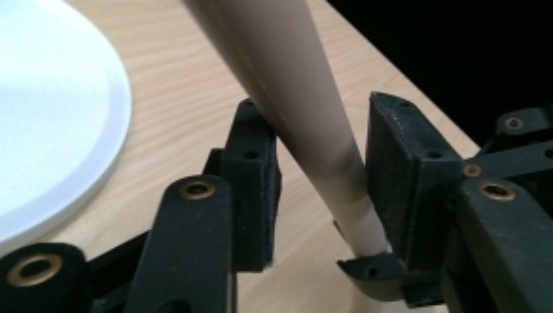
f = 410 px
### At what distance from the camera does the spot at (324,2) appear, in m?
0.50 metres

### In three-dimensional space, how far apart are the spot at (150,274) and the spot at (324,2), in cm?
50 centimetres

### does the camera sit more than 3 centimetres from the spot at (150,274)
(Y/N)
Y

